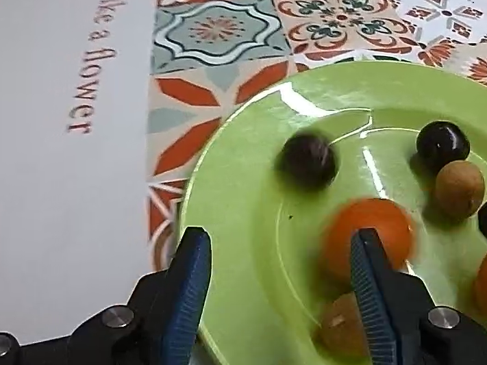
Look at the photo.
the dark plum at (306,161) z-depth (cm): 20.1
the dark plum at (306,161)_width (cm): 3.0
